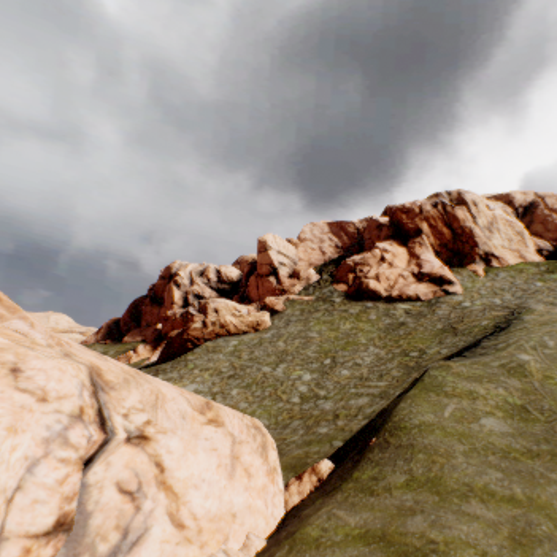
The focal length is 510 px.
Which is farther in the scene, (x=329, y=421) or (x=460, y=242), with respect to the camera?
(x=460, y=242)

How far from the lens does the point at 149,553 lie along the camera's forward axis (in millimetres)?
11877

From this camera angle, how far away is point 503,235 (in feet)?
205

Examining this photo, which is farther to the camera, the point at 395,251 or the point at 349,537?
the point at 395,251

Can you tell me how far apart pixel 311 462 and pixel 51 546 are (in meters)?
16.7

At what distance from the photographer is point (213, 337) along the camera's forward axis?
49.1 metres

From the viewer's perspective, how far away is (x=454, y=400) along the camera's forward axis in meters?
19.9

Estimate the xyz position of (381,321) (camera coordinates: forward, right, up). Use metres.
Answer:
(48.80, 10.24, -4.36)

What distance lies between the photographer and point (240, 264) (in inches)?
3147

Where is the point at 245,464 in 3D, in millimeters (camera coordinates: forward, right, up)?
(16656, -1080, -6289)

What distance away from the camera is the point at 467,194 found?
2508 inches

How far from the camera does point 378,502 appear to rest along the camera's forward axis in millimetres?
14117

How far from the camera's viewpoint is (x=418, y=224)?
6229cm

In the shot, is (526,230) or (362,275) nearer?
(362,275)

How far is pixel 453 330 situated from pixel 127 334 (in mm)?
48005

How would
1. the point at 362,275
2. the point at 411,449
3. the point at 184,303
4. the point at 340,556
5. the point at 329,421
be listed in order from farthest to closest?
1. the point at 184,303
2. the point at 362,275
3. the point at 329,421
4. the point at 411,449
5. the point at 340,556

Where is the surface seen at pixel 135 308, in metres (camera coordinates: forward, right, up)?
(74.95, -20.00, -4.76)

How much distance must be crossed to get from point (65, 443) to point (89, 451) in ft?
3.39

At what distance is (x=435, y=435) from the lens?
676 inches

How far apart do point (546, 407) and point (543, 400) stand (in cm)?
54

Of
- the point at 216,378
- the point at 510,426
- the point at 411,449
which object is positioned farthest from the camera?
the point at 216,378

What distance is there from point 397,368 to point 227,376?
13417mm

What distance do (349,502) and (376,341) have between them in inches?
1186
